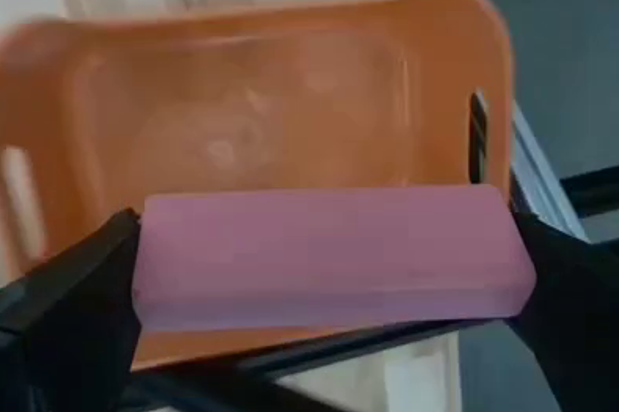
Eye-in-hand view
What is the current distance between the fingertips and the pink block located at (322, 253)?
Distance is 0.5 inches.
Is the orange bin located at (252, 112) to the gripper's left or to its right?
The answer is left.
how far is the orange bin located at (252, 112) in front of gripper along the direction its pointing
6.4 inches.
